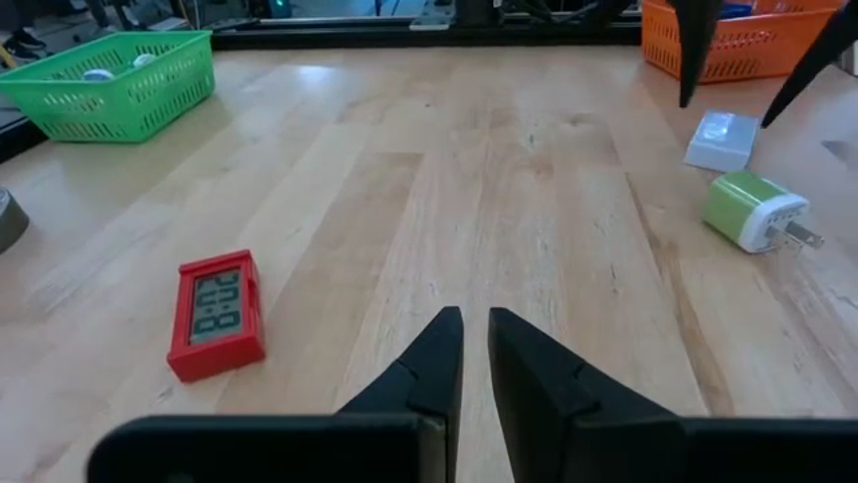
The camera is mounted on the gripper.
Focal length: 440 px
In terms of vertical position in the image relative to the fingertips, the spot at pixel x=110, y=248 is further up.
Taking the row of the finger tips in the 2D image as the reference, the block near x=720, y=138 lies above it.
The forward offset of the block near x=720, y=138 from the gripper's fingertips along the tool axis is 19.2 cm.
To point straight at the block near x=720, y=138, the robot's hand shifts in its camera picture up.
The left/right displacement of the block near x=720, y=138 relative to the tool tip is 17.7 cm to the right.
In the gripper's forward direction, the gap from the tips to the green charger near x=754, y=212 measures 10.3 cm.
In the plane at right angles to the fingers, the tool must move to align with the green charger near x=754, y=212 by 14.4 cm to the right and 0.0 cm up.
